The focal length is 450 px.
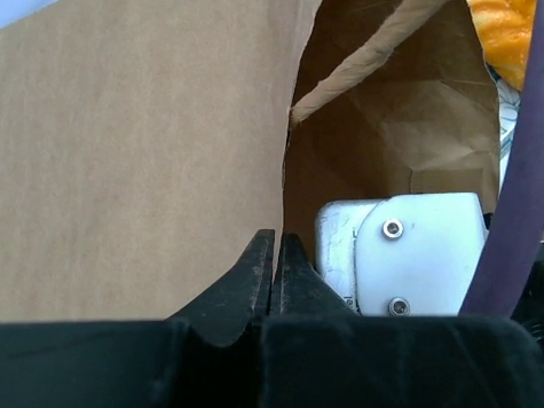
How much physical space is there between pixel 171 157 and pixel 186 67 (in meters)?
0.038

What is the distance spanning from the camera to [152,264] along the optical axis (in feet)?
0.581

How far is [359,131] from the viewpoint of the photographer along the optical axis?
0.253 m

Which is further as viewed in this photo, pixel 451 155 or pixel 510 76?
pixel 510 76

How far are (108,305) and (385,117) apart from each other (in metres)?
0.170

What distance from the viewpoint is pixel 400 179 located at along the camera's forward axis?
0.257m

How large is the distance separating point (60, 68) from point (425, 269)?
0.701 ft

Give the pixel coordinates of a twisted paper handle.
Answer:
(394, 26)

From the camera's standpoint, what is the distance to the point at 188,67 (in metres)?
0.184

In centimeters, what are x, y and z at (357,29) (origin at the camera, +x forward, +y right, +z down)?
(19.5, 3.8, -7.8)

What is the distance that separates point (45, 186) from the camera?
0.747 feet

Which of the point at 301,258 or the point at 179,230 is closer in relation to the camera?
the point at 301,258

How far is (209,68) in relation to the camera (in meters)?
0.177

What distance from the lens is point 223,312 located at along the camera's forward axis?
83 millimetres

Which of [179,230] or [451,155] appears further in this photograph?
[451,155]

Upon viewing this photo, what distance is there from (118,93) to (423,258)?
0.158m

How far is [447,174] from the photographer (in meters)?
0.244

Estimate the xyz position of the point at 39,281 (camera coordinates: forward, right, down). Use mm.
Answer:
(216, -109, 36)
